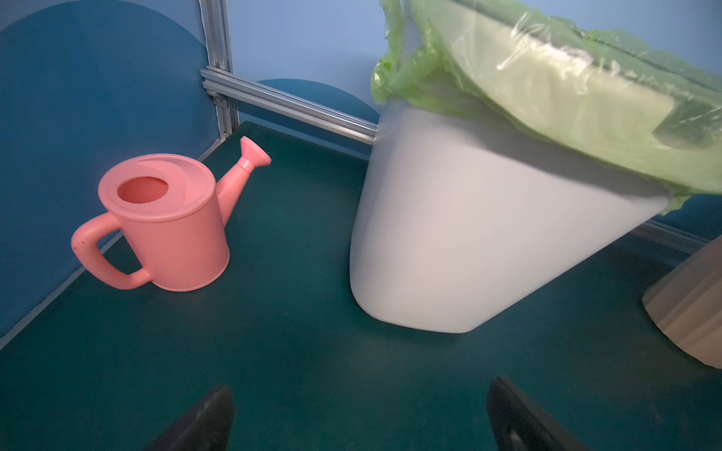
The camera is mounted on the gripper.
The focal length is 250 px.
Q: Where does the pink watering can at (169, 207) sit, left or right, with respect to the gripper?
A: left
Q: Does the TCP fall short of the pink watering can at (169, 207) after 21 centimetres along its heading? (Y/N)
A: N
